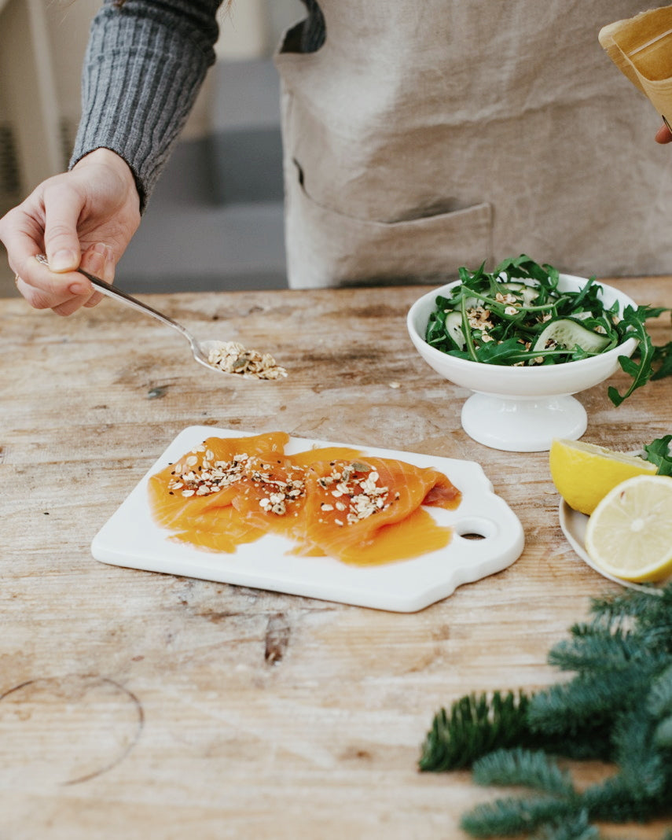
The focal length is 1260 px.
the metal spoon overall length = 20 centimetres
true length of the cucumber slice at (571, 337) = 5 centimetres
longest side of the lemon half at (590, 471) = 7 centimetres
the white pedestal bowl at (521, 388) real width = 13 centimetres
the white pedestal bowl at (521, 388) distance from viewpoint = 84 centimetres
